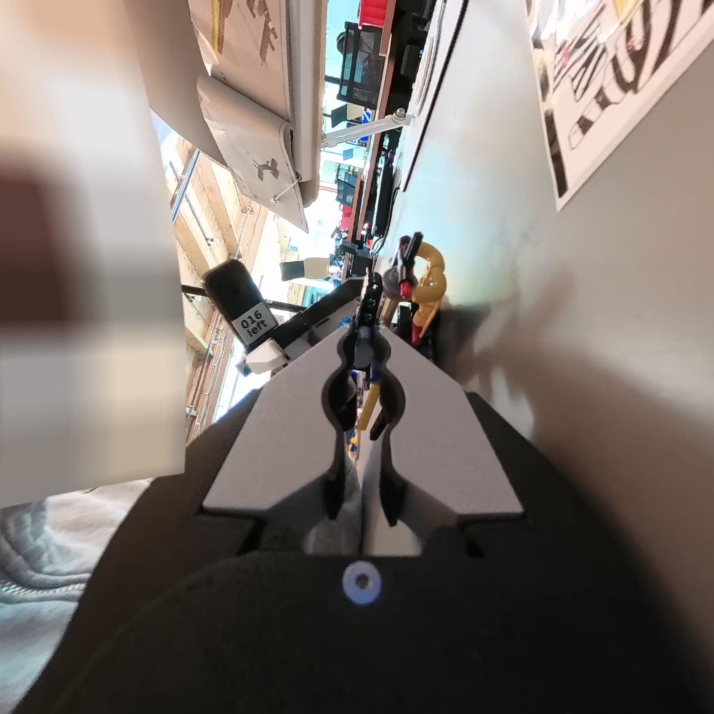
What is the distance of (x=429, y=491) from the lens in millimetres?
67

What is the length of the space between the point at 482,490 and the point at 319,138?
1.407 ft

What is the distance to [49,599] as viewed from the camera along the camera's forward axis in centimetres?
25.7

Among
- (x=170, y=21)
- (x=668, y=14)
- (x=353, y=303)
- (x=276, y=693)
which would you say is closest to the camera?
(x=276, y=693)

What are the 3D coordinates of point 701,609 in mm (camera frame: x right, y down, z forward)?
(54, 40, 50)

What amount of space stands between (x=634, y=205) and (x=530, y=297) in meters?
0.040

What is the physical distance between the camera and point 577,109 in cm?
9.9

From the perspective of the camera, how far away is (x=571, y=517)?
62mm

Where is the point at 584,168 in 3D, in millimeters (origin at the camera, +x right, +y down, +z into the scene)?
(65, -54, 92)

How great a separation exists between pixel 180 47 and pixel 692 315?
0.546 m

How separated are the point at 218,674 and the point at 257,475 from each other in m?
0.033

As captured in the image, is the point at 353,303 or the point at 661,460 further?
the point at 353,303

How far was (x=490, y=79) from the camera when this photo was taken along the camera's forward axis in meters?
0.182

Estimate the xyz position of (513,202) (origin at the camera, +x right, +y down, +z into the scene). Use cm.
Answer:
(6.4, -6.3, 13.2)

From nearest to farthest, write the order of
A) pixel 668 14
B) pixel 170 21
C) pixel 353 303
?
1. pixel 668 14
2. pixel 353 303
3. pixel 170 21

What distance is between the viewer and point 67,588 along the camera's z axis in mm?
269

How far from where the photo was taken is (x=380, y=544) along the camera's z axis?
0.876 ft

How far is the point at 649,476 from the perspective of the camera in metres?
0.061

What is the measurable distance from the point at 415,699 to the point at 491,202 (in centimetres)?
17.4

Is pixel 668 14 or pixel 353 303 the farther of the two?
pixel 353 303

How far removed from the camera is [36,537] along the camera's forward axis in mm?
280

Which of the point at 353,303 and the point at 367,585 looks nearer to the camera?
the point at 367,585

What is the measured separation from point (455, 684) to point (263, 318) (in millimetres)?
340
